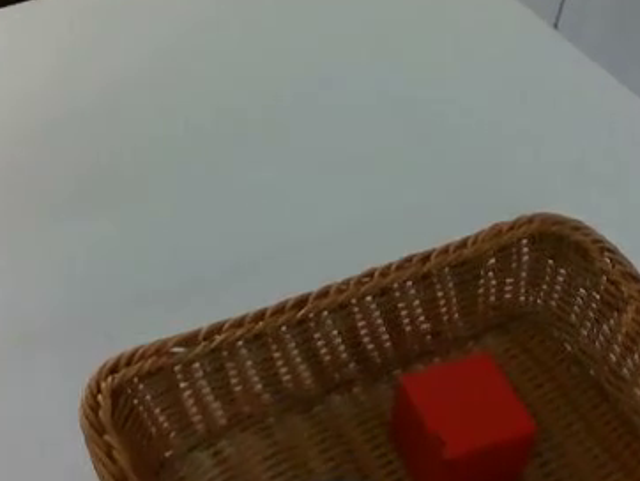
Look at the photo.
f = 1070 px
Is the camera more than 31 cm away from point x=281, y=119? Yes
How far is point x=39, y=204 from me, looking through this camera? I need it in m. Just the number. 0.664
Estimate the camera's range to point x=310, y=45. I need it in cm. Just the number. 79.9
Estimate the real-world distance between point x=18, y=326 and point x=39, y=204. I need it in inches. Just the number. 3.8
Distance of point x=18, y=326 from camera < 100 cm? Yes
